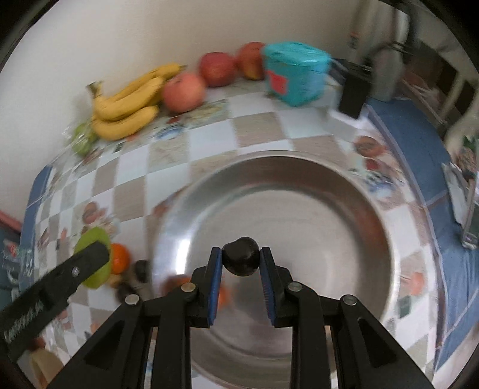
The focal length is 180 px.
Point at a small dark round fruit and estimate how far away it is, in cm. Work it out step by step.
Position in the image: (241, 259)
Endpoints: (240, 237), (242, 277)
Span in pixels = sqrt((242 - 240)^2 + (277 - 237)^2) = 40 px
True span ≈ 2.7 cm
Distance from the camera = focal length * true span / span in pixels = 180 * 2.7 / 40 = 12.2 cm
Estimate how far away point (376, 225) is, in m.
0.136
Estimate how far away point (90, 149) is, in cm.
30.3
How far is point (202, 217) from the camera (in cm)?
18.8
